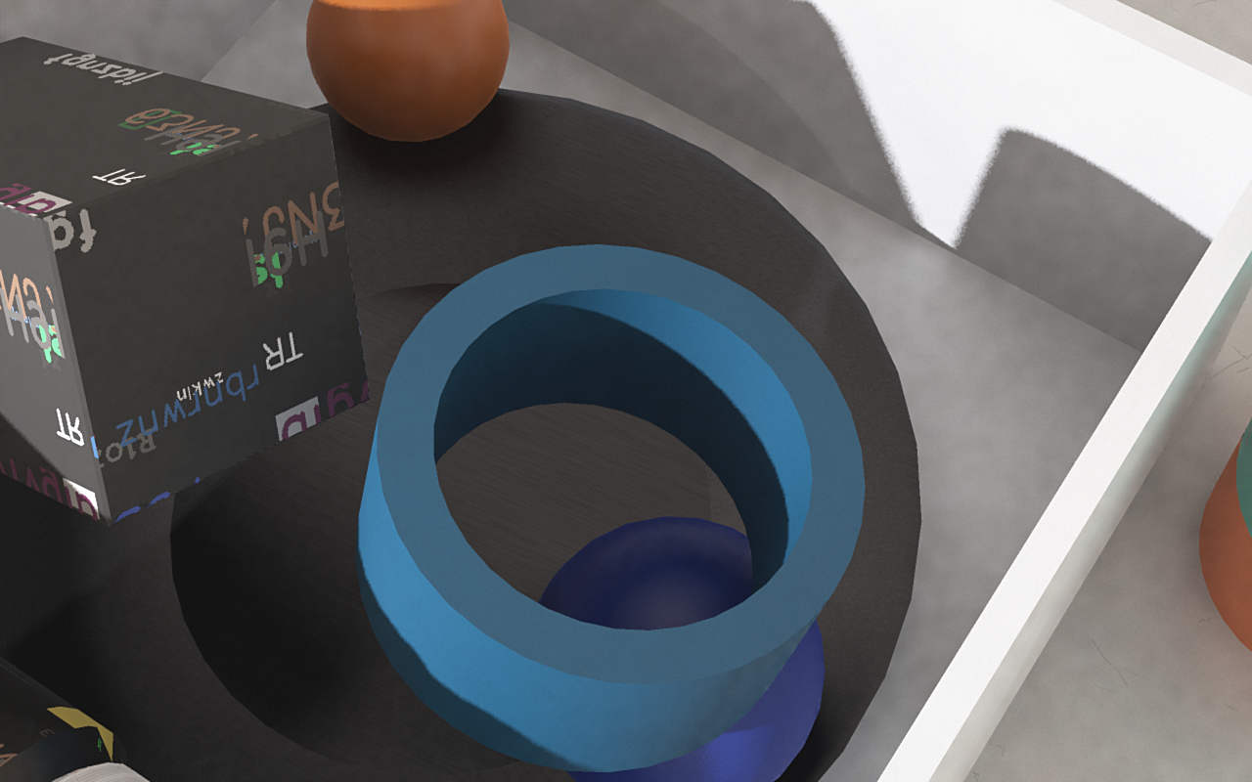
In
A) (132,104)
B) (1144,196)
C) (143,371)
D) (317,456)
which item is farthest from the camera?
(317,456)

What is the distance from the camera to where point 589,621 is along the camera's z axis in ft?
1.48

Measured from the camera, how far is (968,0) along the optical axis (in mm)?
494

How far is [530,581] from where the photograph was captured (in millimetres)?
533

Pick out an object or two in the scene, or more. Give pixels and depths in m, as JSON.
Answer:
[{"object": "box", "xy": [161, 279], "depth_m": 0.412}]

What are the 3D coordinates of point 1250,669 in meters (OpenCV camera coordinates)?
(0.158, 0.070, 0.526)

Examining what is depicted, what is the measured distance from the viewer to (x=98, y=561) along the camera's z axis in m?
0.53

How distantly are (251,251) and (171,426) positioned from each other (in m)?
0.04

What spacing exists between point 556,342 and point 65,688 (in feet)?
0.53

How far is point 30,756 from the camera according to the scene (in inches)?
14.41

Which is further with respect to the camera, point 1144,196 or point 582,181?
point 582,181

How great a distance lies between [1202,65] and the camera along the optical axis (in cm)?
46.8

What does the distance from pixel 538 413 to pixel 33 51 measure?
0.16 meters

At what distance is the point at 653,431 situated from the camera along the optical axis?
1.814 feet

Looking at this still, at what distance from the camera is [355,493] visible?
1.789 feet

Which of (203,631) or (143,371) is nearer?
(143,371)

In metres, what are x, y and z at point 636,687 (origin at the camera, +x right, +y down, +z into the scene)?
(0.002, 0.055, 0.387)

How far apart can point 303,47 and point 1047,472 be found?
9.91 inches
